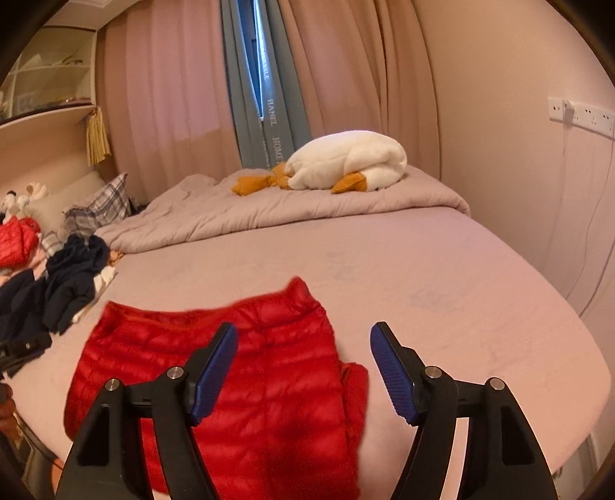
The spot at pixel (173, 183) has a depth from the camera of 138 centimeters.
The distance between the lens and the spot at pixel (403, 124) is 119 centimeters.
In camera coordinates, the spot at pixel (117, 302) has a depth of 53 centimeters.
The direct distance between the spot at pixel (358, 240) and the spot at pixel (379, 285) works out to 20 centimeters.
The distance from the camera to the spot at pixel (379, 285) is 44 centimeters.
